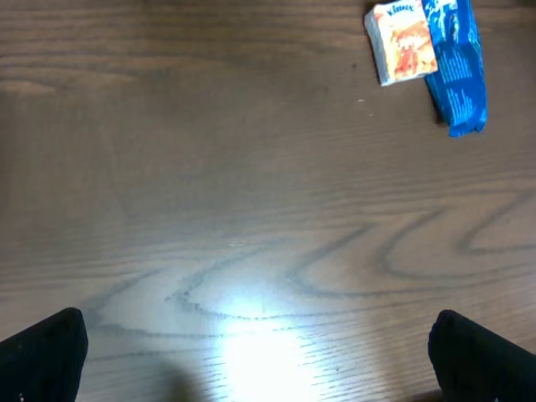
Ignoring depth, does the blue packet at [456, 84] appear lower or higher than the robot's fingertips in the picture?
higher
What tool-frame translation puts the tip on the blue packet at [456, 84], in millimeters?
right: 203 mm, up: 19 mm, forward: 310 mm
